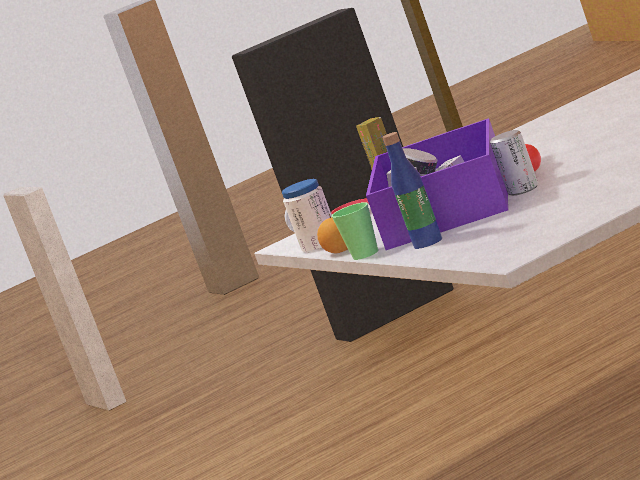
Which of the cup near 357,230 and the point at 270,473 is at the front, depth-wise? the cup near 357,230
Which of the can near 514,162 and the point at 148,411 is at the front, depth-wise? the can near 514,162
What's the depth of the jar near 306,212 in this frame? 4.53 meters
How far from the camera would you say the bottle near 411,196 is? 4.22 meters
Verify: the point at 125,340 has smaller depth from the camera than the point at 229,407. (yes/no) no
